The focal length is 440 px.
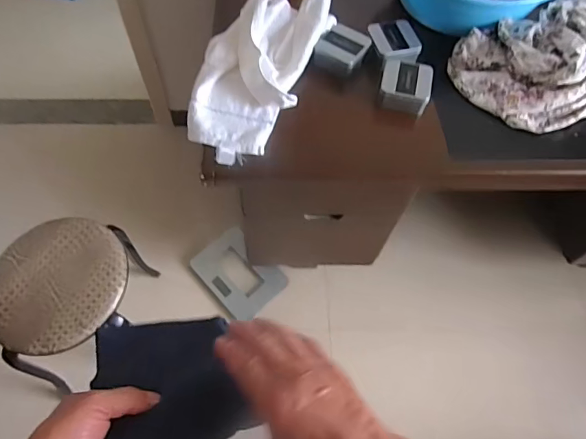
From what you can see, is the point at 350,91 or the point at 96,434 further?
the point at 350,91

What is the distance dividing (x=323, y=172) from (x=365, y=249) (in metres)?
0.319

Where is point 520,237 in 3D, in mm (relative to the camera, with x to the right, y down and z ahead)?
(797, 55, 1636)

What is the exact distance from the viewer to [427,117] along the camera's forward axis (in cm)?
81.9

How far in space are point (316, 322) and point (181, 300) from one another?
42.9 cm

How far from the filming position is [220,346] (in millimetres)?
391

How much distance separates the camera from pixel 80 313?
0.928 metres

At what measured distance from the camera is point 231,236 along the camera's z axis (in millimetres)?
1535

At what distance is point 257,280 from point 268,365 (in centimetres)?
113.9

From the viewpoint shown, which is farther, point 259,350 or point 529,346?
point 529,346

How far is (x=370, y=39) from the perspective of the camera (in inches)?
33.20

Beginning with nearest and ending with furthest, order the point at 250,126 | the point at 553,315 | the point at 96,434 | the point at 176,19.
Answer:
the point at 96,434 → the point at 250,126 → the point at 176,19 → the point at 553,315

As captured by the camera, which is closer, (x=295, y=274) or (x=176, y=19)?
(x=176, y=19)

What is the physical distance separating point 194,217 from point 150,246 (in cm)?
23.3

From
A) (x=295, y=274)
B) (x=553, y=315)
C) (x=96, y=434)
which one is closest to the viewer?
(x=96, y=434)

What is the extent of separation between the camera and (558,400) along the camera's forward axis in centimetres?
172.7

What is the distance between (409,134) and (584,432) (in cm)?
146.4

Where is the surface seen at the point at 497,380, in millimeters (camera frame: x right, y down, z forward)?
(767, 599, 1811)

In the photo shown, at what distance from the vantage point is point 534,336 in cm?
172.6

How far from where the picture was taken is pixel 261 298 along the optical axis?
4.797 feet

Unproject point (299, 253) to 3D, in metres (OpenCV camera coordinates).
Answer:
(0.012, 0.089, 1.246)

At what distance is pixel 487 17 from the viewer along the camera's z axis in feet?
2.862

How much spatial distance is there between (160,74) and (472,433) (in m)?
1.782
